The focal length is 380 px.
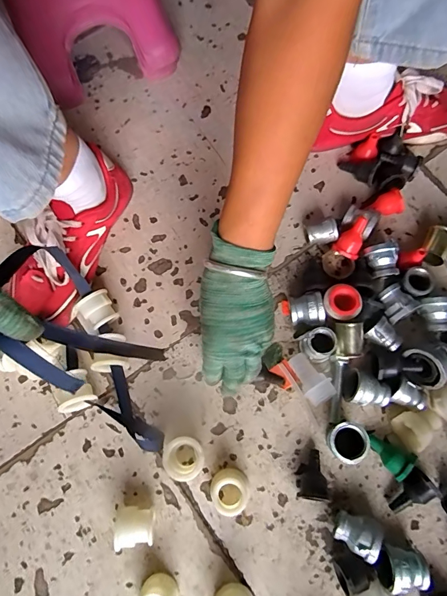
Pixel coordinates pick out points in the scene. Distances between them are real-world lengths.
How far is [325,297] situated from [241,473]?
0.223 metres

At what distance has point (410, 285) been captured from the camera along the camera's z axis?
0.452 m

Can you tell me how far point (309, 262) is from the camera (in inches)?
19.57

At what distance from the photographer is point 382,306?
0.456 metres

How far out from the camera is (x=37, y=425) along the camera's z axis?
0.450m

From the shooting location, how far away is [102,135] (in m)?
0.562

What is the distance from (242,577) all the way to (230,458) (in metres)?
0.117

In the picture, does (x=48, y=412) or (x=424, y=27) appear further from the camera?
(x=48, y=412)

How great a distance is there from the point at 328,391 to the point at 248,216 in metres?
0.225

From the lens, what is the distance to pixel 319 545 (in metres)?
0.409

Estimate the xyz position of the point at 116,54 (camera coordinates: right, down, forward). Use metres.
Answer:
(-0.171, -0.391, 0.611)

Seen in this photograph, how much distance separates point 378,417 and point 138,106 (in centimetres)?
54.7

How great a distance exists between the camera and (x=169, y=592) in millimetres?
387

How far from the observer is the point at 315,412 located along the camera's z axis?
1.464 ft

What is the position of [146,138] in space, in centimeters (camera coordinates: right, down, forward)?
(-11.4, -23.4, 56.0)

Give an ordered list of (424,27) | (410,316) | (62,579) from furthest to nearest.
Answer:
(410,316) → (62,579) → (424,27)

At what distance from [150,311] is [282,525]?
0.289 metres

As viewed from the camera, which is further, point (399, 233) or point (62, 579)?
point (399, 233)

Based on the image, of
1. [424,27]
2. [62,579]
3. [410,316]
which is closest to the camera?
[424,27]

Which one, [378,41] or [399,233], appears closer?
[378,41]

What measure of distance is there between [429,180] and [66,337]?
509mm

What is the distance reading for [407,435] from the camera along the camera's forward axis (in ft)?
1.377

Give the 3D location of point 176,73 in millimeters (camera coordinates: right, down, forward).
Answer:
(-74, -351, 597)
